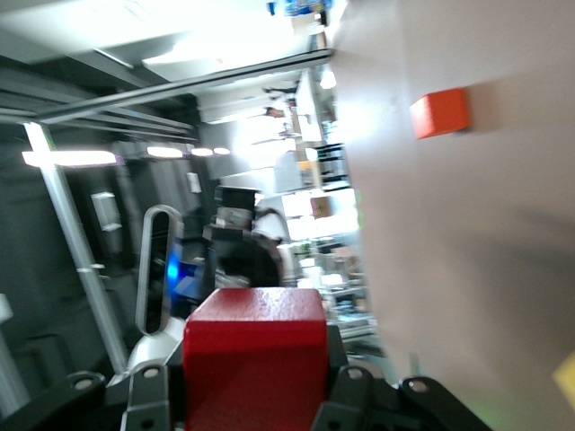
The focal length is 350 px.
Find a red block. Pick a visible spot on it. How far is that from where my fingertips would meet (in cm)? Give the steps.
Where the fingertips would meet: pixel (266, 343), depth: about 16.4 cm
Red block: pixel (256, 343), depth: about 11.8 cm
Forward = object depth - fingertip depth = 11.8 - 16.4 = -4.6 cm
Right of the fingertips: about 0.0 cm
Down from the fingertips: about -1.7 cm
Straight-line distance = sqrt(forward^2 + right^2 + down^2) = sqrt((-4.6)^2 + 0.0^2 + (-1.7)^2) = 4.9 cm
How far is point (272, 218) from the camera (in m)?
0.41
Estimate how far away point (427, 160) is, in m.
0.57
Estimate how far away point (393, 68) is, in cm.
65.2
